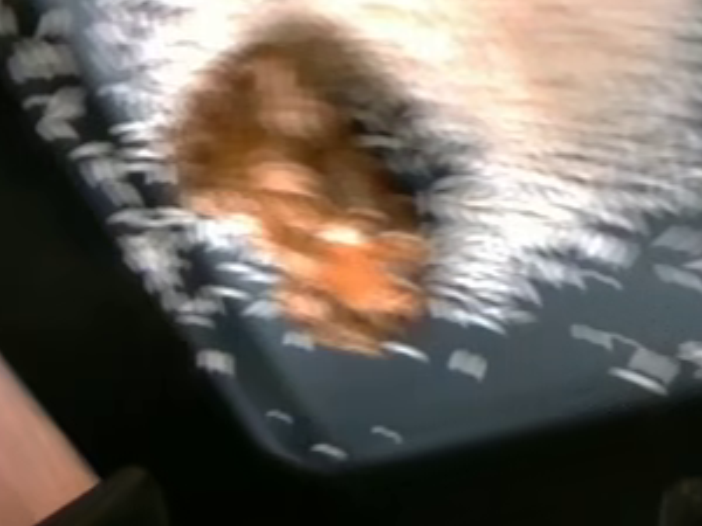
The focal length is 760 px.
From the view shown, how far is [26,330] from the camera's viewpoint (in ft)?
0.553

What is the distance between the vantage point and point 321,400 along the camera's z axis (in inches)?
7.96

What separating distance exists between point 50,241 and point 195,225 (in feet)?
0.107

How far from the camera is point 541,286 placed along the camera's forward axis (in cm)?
16.8

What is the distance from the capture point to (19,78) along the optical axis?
0.171 m

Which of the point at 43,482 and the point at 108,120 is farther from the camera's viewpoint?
the point at 43,482

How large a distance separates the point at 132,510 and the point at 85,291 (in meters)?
0.104

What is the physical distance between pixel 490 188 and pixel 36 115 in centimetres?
10.2

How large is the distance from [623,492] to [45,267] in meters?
0.142

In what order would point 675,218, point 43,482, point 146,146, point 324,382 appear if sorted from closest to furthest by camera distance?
point 675,218 → point 146,146 → point 324,382 → point 43,482

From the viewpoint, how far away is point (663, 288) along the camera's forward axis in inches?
6.34

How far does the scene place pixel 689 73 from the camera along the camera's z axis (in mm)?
137

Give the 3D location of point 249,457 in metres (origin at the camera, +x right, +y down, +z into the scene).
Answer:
(-0.027, 0.053, 0.212)

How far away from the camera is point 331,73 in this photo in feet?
0.497

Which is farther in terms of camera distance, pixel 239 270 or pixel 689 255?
pixel 239 270

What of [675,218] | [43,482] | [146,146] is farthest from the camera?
[43,482]

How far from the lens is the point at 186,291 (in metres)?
0.192

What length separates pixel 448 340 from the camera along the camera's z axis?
0.182 metres

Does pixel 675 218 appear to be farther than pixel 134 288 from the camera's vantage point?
No

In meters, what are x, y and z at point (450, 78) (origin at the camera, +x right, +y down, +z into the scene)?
(0.020, -0.036, 0.147)

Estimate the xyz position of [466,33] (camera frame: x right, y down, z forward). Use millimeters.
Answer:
(22, -43, 142)

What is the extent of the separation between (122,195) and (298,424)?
0.076 meters
